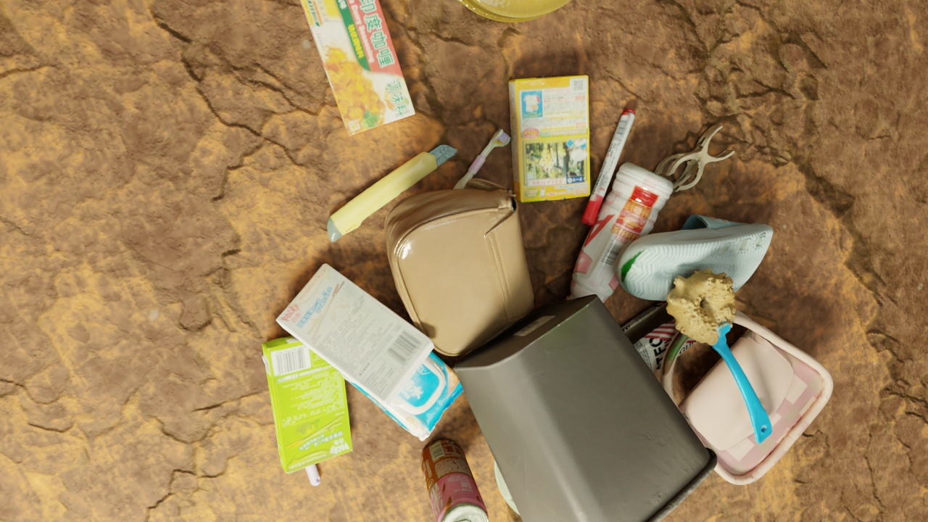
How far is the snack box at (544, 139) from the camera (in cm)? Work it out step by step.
Endpoints: (550, 76), (555, 200)
Real span: about 14.3 cm
Apparent span = sqrt((555 - 550)^2 + (200 - 76)^2) = 124 px
Focal length: about 670 px
Depth = focal length * real span / apparent span = 670 * 14.3 / 124 = 77.3 cm
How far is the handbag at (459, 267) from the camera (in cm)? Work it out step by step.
Endpoints: (428, 191), (471, 351)
Real span: about 18.2 cm
Apparent span = sqrt((471 - 428)^2 + (351 - 191)^2) = 166 px
Depth = focal length * real span / apparent span = 670 * 18.2 / 166 = 73.5 cm
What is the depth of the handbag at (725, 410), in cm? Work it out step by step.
Endpoints: (796, 347), (716, 471)
Real span: about 19.0 cm
Apparent span = sqrt((796 - 716)^2 + (471 - 347)^2) = 148 px
Depth = focal length * real span / apparent span = 670 * 19.0 / 148 = 86.0 cm
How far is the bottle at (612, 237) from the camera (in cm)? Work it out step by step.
Endpoints: (640, 166), (578, 297)
Real span: about 17.4 cm
Apparent span = sqrt((640 - 578)^2 + (297 - 166)^2) = 145 px
Depth = focal length * real span / apparent span = 670 * 17.4 / 145 = 80.4 cm
